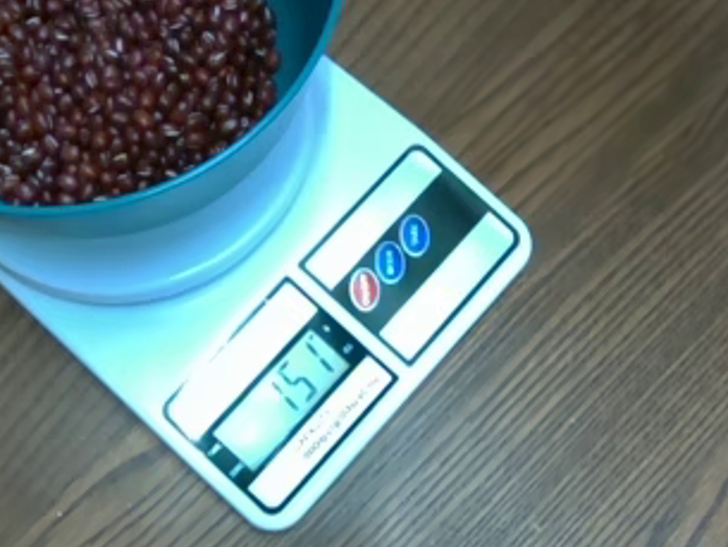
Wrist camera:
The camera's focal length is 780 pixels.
the spot at pixel 688,340 distance to camera (inches) ... 12
the spot at pixel 406,407 observed depth (inches) ... 12
3D distance between the spot at pixel 461,170 and the spot at pixel 3,185 (inches) ... 7
Euclidean distance the spot at pixel 270,309 to the spot at pixel 688,340 (inches) ... 6
the spot at pixel 406,407 to the spot at pixel 161,380 straight line (inches) ... 4
